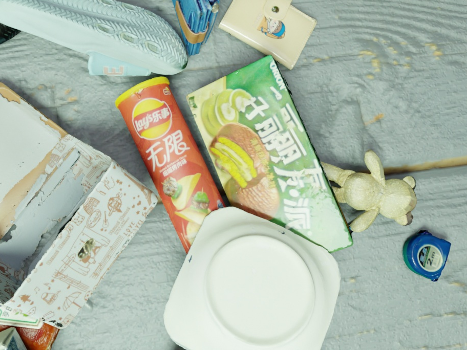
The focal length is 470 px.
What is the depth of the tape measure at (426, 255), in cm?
61.4
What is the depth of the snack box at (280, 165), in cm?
56.7
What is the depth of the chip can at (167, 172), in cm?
56.9
